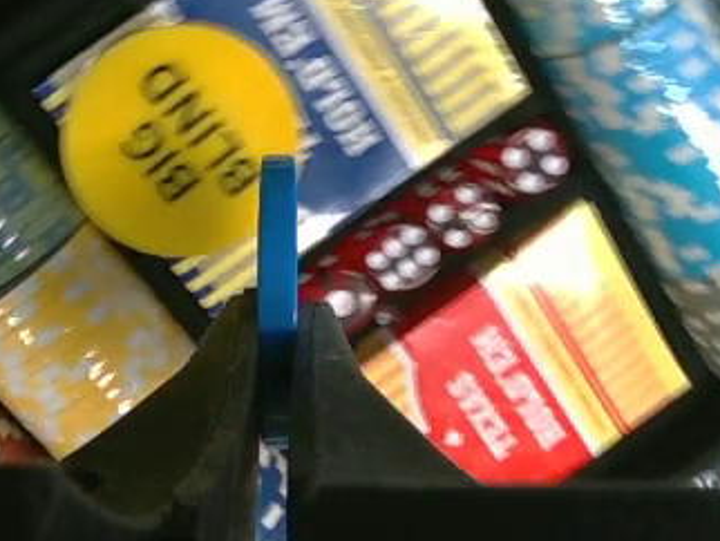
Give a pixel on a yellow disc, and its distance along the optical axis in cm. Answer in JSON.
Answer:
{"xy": [175, 141], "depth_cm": 18.3}

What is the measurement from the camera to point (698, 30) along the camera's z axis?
194 millimetres

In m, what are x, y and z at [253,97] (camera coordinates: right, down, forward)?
(-0.023, -0.037, 0.185)

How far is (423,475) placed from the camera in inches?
3.14

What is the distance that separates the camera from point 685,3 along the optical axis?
0.626ft

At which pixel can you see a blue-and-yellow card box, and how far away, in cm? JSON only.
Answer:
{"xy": [372, 45], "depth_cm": 19.3}

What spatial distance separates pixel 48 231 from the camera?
172mm

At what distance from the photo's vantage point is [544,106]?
21.1 cm

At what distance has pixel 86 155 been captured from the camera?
0.179 meters

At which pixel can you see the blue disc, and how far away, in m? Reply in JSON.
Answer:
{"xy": [276, 235], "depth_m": 0.131}

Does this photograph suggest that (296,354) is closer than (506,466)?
Yes

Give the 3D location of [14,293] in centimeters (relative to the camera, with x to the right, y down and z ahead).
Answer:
(-6.8, 0.5, 16.9)

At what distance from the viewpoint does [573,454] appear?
9.47 inches

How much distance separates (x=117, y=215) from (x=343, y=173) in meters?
0.051

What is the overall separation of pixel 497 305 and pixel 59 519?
0.188 metres

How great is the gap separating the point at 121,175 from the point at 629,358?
0.459ft

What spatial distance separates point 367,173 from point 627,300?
80mm

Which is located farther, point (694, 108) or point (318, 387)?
point (694, 108)

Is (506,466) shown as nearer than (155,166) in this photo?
No

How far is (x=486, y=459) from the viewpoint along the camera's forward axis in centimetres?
23.3
